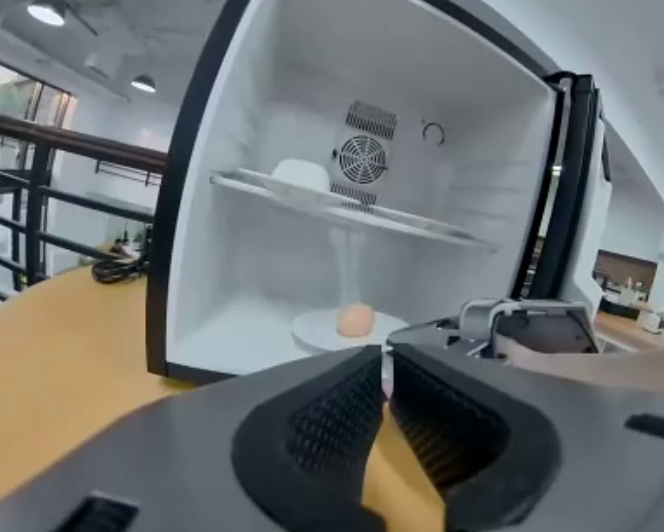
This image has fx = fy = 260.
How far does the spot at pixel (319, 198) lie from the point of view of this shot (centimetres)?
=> The camera is 25.3 centimetres from the spot at pixel (319, 198).
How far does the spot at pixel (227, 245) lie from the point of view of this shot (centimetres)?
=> The camera is 36.5 centimetres from the spot at pixel (227, 245).
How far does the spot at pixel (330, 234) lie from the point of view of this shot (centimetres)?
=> The camera is 44.1 centimetres from the spot at pixel (330, 234).
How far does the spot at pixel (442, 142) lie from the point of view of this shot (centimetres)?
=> The camera is 41.7 centimetres from the spot at pixel (442, 142).
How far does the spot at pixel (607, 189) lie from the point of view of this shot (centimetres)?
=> The camera is 36.3 centimetres from the spot at pixel (607, 189).
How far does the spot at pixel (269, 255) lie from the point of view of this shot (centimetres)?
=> The camera is 43.2 centimetres from the spot at pixel (269, 255).
